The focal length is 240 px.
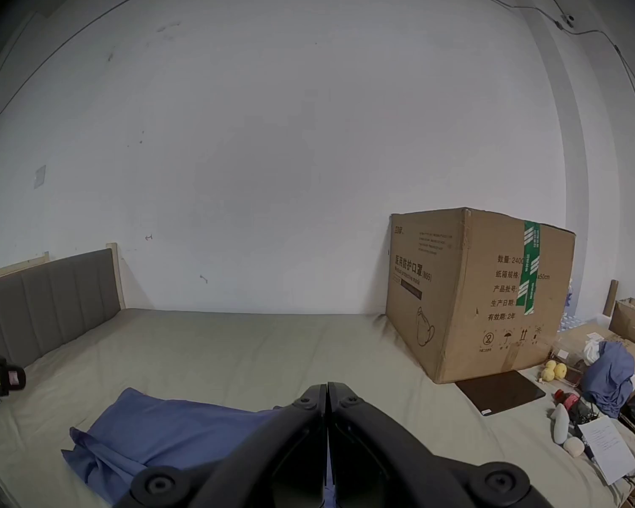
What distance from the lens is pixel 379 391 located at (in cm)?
55.1

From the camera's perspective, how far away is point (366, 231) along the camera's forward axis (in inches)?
44.08

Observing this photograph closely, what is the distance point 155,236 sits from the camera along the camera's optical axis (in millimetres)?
1094

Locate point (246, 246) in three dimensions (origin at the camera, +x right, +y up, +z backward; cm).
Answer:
(-33.8, 4.1, -111.2)

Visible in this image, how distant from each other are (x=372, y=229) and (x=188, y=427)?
1040 mm

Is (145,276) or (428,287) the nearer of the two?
(428,287)

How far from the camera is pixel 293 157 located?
1070mm

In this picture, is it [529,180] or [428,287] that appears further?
[529,180]

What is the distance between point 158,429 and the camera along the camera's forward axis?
358mm

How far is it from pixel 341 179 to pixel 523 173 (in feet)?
3.817

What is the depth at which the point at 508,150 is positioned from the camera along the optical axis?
1.060 m

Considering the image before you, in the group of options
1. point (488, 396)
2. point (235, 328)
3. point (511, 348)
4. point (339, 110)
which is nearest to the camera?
point (488, 396)

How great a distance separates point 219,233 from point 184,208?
0.770ft

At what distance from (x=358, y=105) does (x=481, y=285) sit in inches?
38.86

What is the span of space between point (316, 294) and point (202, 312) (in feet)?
1.944

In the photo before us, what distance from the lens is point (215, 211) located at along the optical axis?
1.091 m

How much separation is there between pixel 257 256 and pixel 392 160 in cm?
79.2

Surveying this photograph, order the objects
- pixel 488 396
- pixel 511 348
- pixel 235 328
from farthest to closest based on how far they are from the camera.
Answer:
pixel 235 328 > pixel 511 348 > pixel 488 396

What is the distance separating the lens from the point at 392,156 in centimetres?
107.4

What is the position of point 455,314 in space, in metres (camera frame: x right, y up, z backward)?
(0.356, -0.149, -0.538)

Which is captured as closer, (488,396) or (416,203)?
(488,396)

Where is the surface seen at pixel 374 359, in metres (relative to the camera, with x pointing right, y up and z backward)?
(0.186, -0.341, -0.714)

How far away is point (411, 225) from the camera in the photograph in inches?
33.97
